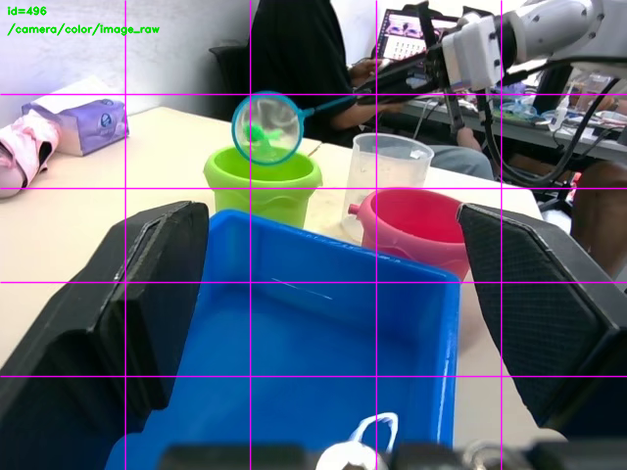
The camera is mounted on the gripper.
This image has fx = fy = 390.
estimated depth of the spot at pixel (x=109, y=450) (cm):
7
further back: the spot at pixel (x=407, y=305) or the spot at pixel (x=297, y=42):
spot at pixel (x=297, y=42)
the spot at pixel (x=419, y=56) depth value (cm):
35
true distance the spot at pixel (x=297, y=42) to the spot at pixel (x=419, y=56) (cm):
72
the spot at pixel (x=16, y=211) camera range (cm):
45
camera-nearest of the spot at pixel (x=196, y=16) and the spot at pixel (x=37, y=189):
spot at pixel (x=37, y=189)
